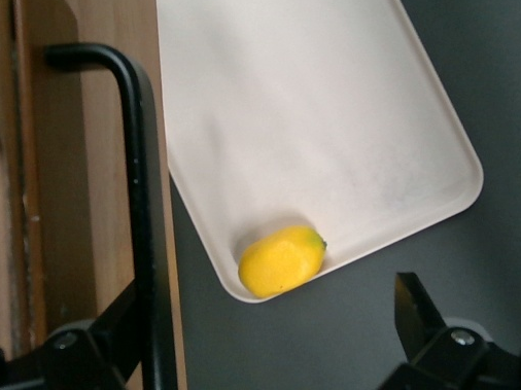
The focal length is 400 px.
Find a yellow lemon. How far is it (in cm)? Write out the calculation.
Location: (279, 262)
Opposite edges: (241, 282), (324, 240)
Span in pixels = √((324 − 241)² + (282 − 240)²) = 93 px
Actual span ≈ 8.3 cm
Depth = focal length × actual span ÷ span in pixels = 400 × 8.3 ÷ 93 = 35.7 cm
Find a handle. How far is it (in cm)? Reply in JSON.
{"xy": [135, 184], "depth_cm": 12.2}
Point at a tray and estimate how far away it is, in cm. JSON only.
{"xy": [305, 80], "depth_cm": 38.7}
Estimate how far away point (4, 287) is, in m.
0.12
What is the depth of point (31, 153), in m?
0.12
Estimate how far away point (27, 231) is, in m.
0.12
